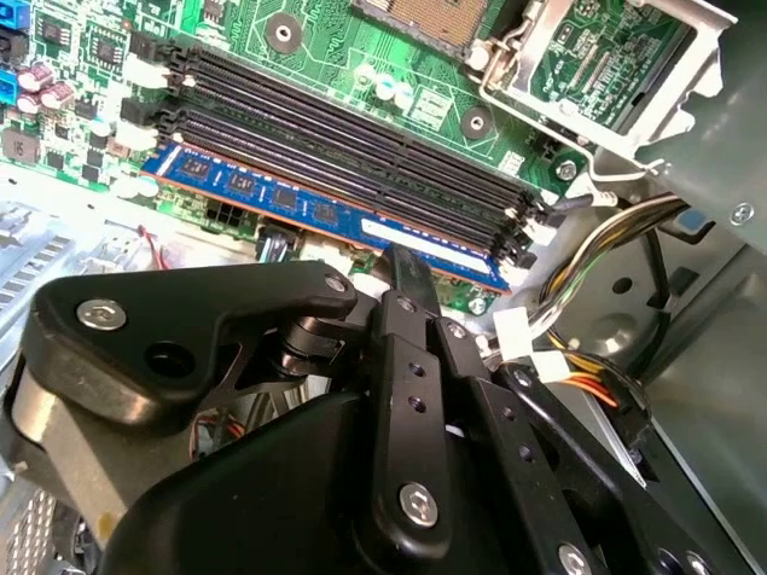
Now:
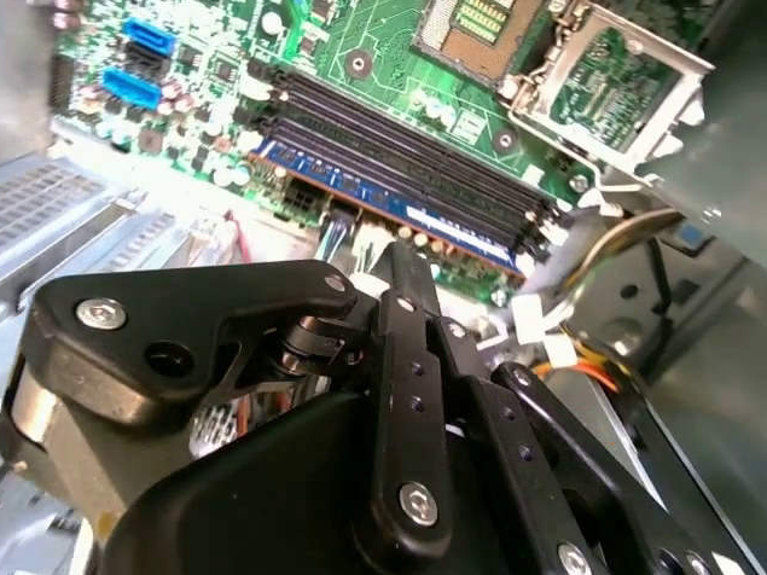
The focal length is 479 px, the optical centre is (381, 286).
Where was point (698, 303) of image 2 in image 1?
[697, 292]
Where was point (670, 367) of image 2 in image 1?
[668, 365]
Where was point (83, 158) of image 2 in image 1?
out of view
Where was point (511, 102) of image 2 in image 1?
[482, 74]
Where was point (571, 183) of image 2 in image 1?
[557, 170]
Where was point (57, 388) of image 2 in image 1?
on the gripper
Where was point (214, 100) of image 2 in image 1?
[98, 90]
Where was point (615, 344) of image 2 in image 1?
[607, 343]
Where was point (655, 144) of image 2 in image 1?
[661, 122]
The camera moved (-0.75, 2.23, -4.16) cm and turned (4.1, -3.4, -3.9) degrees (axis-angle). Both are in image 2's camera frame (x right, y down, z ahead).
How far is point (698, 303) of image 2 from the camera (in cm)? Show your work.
Match in image 1: (697, 292)
Lens distortion: small
Without the rotation = (697, 292) rotated by (-4.1, 3.4, 3.9) degrees = (739, 351)
Disparity in y = 351 − 303 = 48 px
Pixels from centre = 351 − 286 = 65 px
Depth = (focal length × move down − pixels from centre × move ahead) ÷ disparity = (479 × 2.23 − 65 × (-4.16)) ÷ 48 = (1068.17 − (-270.4)) ÷ 48 = 1338.57 ÷ 48 = 27.9 cm
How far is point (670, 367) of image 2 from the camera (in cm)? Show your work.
Match in image 1: (668, 365)
Lens distortion: small
Without the rotation = (668, 365) rotated by (-4.1, 3.4, 3.9) degrees = (706, 426)
Disparity in y = 426 − 367 = 59 px
Pixels from centre = 426 − 286 = 140 px
Depth = (focal length × move down − pixels from centre × move ahead) ÷ disparity = (479 × 2.23 − 140 × (-4.16)) ÷ 59 = (1068.17 − (-582.4)) ÷ 59 = 1650.57 ÷ 59 = 28.0 cm
